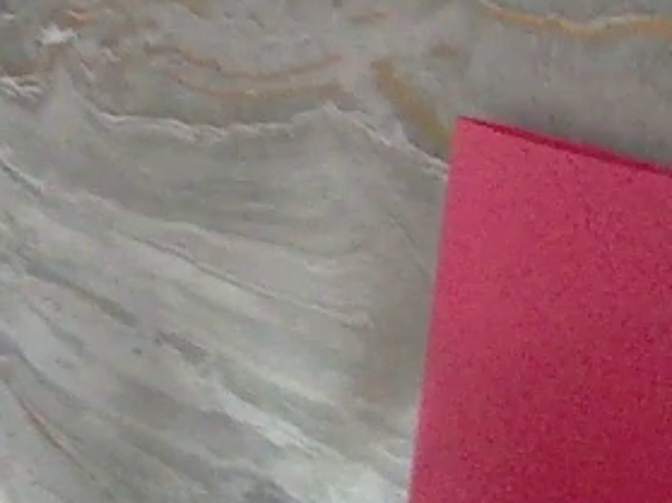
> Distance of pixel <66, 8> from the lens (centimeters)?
16.3 centimetres.
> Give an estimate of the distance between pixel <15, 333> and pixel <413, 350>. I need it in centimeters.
Around 11.8 centimetres, point to point.
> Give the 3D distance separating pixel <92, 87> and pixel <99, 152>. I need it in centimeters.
Just about 1.1 centimetres.
